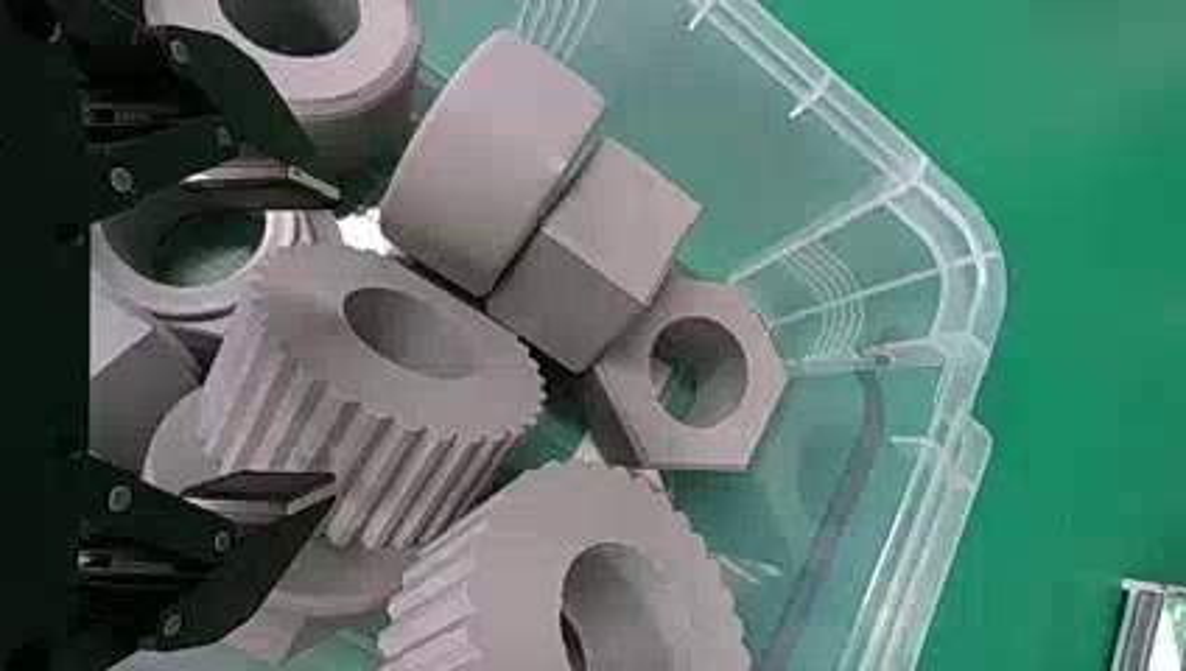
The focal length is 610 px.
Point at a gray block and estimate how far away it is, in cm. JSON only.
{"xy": [583, 283], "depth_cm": 22.2}
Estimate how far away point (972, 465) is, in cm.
20.5
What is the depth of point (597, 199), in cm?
22.3
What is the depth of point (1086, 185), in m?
0.480
